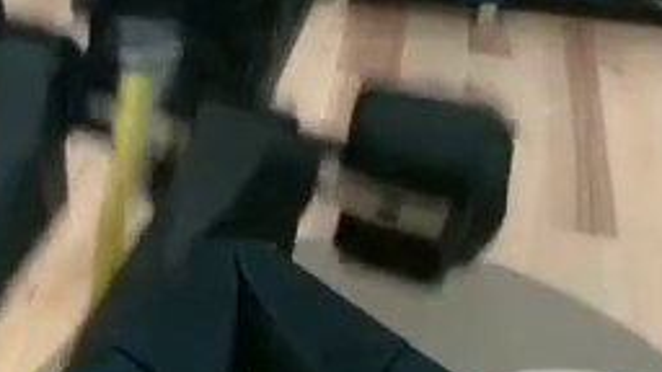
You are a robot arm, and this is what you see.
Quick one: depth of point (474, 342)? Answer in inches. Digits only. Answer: 17.9
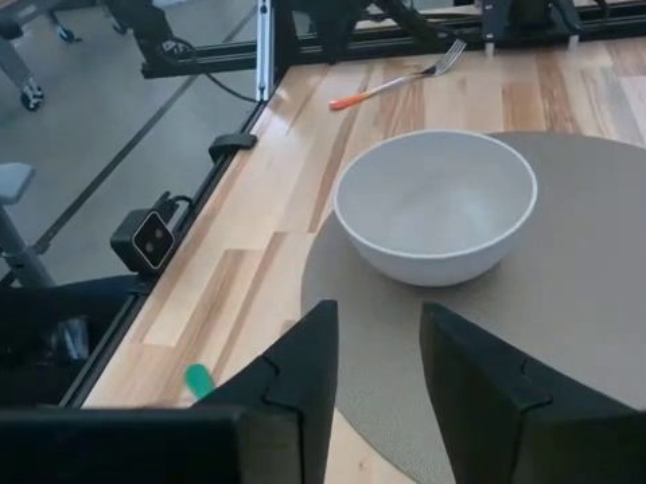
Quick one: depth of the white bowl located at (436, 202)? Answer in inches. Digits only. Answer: 16.2
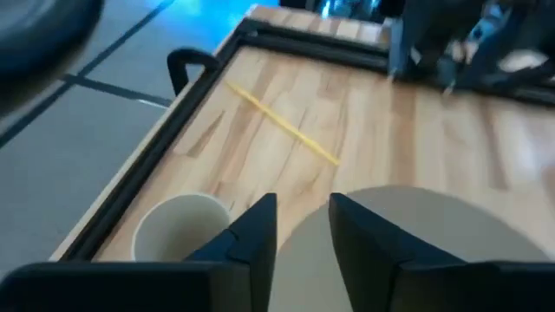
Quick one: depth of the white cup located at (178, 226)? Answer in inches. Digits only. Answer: 10.4
